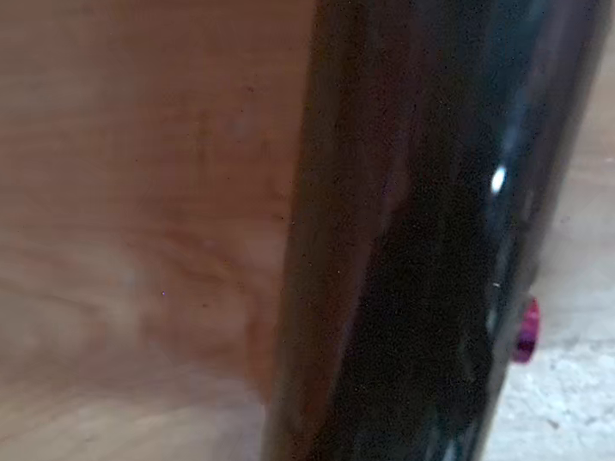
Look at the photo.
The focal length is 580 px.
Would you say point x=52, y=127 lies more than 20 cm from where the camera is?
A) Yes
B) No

B

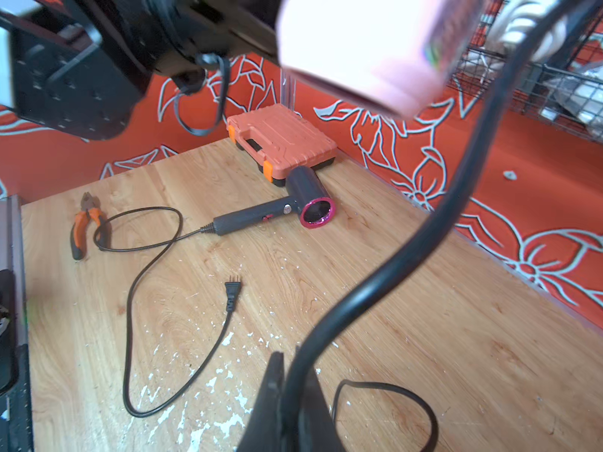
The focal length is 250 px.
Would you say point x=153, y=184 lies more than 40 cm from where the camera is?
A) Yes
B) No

A

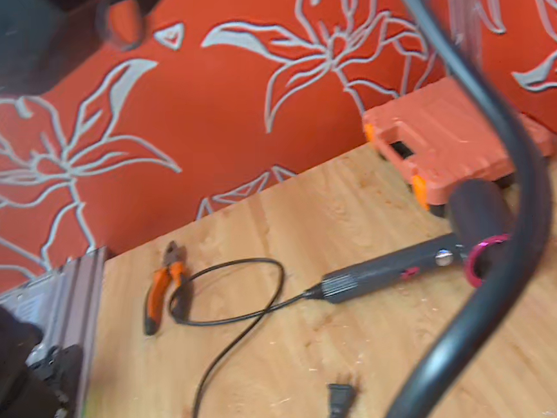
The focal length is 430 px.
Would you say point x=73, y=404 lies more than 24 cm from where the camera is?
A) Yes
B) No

A

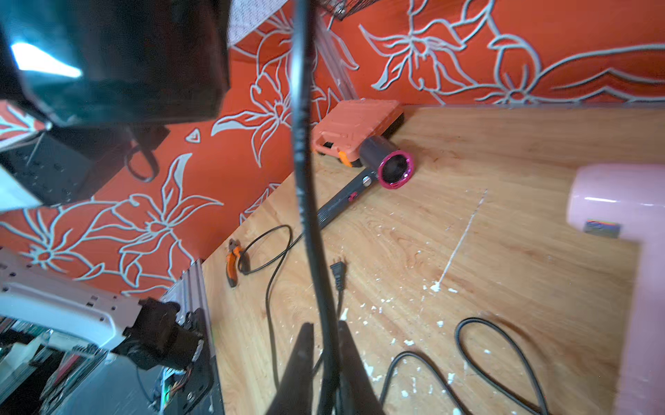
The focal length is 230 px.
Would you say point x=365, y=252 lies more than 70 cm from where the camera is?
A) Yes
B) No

B

